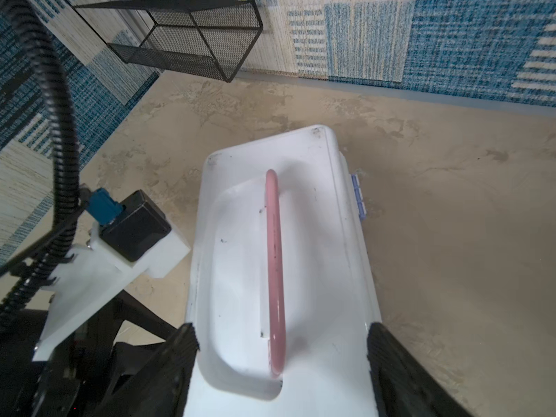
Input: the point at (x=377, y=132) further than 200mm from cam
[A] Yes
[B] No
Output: A
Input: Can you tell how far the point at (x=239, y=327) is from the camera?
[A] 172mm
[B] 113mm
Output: A
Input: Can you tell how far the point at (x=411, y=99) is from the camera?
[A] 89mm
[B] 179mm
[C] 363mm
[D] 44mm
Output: C
